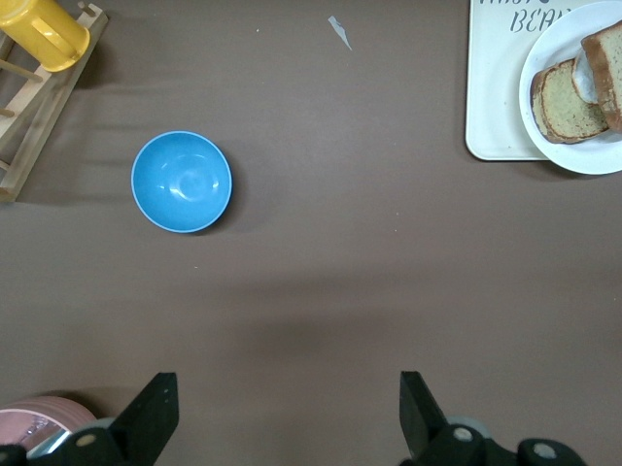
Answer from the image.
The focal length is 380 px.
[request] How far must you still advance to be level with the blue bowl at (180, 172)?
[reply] 386 millimetres
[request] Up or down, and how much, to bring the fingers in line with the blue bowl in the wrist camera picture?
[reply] Up 122 millimetres
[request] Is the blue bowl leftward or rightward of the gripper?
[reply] Left
